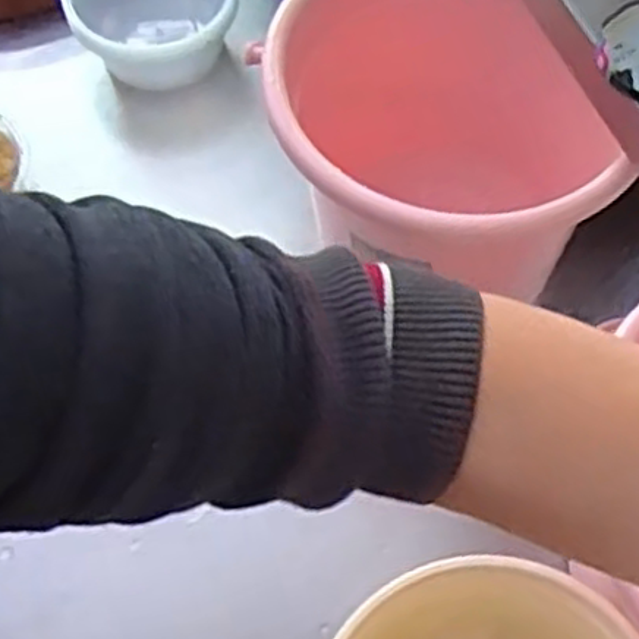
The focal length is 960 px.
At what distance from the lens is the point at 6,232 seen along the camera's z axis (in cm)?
21.8

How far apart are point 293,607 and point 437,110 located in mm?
369

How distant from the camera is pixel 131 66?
836mm

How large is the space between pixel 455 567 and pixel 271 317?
0.33 meters

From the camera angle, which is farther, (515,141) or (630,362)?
(515,141)

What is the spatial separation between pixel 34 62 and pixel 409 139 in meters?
0.41

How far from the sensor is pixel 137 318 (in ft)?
0.74

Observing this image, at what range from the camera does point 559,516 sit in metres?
0.28

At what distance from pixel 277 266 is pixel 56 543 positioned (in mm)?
466

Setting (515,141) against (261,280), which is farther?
(515,141)

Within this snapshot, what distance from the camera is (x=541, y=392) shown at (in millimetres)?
276

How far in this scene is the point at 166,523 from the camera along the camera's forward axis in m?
0.68

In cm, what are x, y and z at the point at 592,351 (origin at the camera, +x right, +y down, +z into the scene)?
(8.1, 0.9, 27.8)

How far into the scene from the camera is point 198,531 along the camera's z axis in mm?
686

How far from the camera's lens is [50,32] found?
2.974 feet

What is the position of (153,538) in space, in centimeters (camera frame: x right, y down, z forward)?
(-11.3, 15.0, 68.6)

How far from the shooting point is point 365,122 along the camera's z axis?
28.27 inches

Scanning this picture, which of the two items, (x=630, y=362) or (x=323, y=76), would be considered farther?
(x=323, y=76)

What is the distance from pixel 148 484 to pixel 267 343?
0.147 feet

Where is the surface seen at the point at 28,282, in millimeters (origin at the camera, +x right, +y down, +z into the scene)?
(-63, -9, 214)

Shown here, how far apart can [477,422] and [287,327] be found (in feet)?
0.21
